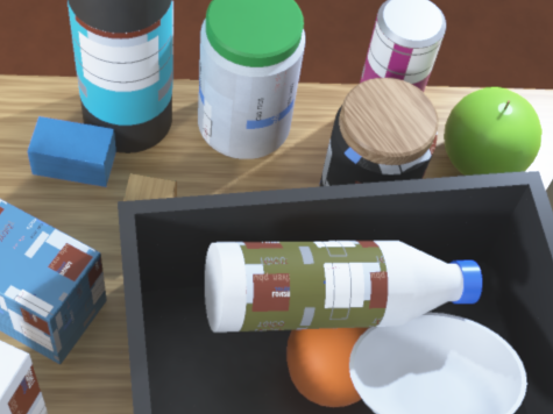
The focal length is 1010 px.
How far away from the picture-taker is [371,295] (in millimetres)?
656

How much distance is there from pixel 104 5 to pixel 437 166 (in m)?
0.33

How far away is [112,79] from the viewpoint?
760 millimetres

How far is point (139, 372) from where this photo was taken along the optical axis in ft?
2.02

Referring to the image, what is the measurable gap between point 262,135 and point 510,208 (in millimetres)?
207

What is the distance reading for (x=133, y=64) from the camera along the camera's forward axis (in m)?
0.75

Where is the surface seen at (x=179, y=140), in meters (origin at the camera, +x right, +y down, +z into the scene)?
(-0.082, -0.057, 0.855)

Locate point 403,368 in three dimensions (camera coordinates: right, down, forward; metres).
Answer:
(0.088, 0.112, 0.698)

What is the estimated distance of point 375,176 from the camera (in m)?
0.75

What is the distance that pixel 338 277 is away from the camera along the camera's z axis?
2.133 ft

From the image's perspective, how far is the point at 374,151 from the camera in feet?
2.40

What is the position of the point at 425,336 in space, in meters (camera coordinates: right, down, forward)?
(0.105, 0.092, 0.709)

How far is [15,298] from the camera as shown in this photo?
680 mm

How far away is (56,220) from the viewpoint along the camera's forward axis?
80.3 centimetres
